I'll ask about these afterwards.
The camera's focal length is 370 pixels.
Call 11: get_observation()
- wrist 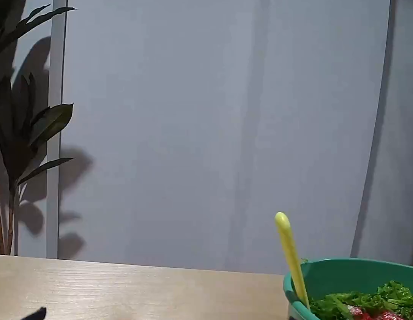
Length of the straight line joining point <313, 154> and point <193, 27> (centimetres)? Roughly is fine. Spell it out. Seventy-two centimetres.
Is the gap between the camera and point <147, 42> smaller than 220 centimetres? Yes.
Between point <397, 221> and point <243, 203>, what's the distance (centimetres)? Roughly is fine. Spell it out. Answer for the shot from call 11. Eighty-four centimetres.
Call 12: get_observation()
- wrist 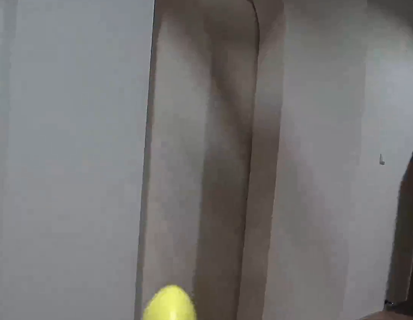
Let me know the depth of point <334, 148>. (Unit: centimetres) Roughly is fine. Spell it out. Two hundred twenty-nine centimetres.
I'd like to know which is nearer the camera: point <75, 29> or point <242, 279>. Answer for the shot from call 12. Point <75, 29>.
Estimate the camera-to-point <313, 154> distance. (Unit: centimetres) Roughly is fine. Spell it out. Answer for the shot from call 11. One hundred fifty-three centimetres.
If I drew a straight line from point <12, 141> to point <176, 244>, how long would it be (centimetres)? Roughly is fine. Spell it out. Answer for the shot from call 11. Eighty-three centimetres.
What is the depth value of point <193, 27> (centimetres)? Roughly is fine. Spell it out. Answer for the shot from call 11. One hundred sixty-one centimetres.
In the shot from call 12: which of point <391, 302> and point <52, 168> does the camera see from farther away Point <391, 302>.
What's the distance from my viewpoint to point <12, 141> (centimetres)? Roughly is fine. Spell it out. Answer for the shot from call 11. One hundred twenty-three centimetres.
